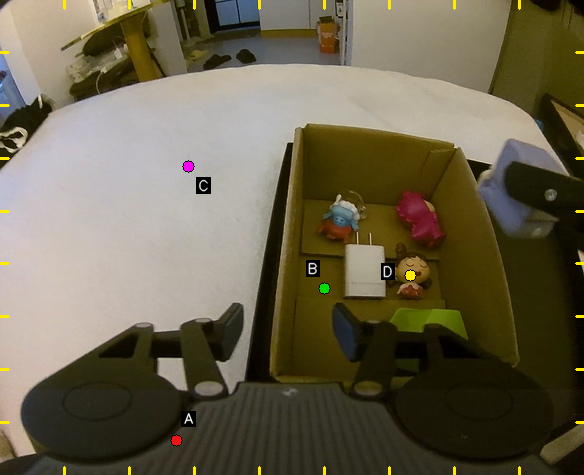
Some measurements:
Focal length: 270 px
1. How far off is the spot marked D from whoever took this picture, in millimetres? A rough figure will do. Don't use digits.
two hundred two millimetres
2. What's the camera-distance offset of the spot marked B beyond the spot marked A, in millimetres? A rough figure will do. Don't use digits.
one hundred eighty-two millimetres
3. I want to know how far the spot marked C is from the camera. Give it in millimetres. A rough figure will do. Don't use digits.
three hundred thirty-seven millimetres
